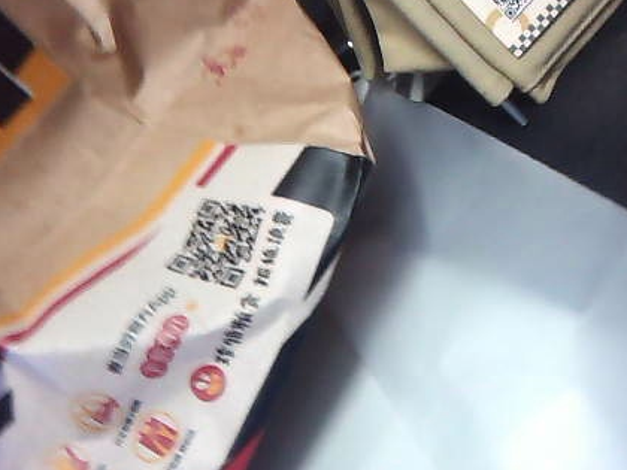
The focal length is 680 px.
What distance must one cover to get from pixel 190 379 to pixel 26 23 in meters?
0.135

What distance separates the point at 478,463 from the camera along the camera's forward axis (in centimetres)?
20.3

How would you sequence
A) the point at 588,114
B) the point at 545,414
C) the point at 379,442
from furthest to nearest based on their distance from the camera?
the point at 588,114
the point at 379,442
the point at 545,414

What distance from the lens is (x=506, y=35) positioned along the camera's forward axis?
292 millimetres

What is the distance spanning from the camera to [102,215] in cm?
23.1

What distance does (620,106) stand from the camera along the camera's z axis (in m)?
0.267

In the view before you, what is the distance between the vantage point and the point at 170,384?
20.0cm

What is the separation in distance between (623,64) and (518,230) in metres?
0.093

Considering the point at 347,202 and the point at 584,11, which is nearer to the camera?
the point at 347,202

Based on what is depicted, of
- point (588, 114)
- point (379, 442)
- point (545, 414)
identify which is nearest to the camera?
point (545, 414)

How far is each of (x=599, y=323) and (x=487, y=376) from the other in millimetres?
41

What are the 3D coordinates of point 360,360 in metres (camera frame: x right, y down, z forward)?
(0.018, 0.049, 0.263)

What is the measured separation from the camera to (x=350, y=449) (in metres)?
0.239

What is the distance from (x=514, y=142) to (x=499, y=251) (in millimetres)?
66

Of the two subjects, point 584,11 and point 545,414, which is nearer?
point 545,414

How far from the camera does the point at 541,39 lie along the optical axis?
0.966ft

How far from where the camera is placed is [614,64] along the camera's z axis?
28.5 centimetres

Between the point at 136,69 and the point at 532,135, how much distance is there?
0.163 m

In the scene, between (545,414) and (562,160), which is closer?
(545,414)

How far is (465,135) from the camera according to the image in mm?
310

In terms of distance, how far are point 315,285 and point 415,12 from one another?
5.77 inches

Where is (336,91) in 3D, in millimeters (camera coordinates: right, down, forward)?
(8, -50, 242)

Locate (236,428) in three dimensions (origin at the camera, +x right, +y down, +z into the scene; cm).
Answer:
(-2.2, 5.5, 19.3)
